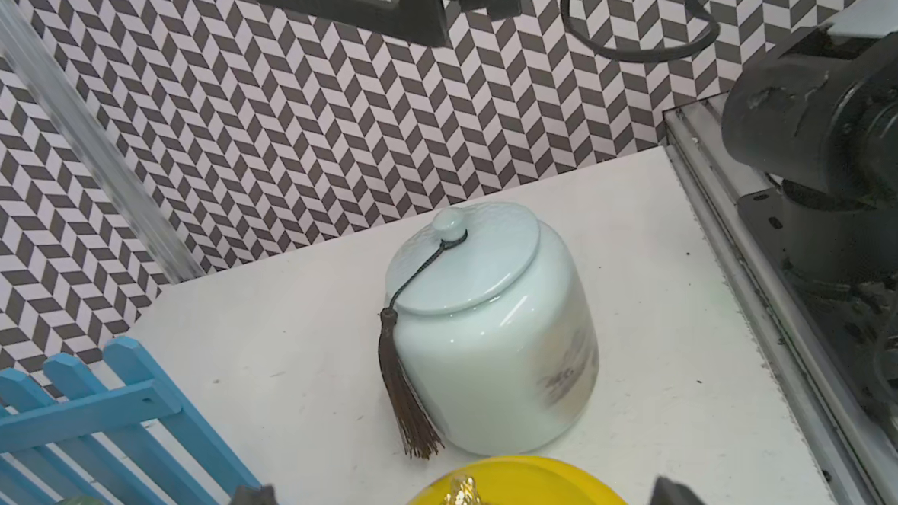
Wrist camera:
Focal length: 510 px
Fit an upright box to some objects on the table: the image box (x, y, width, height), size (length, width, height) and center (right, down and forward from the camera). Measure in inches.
1. white ceramic jar: [385, 203, 214, 252]; [4.1, 2.8, 4.8]; [1.3, 2.1, 12.2] in

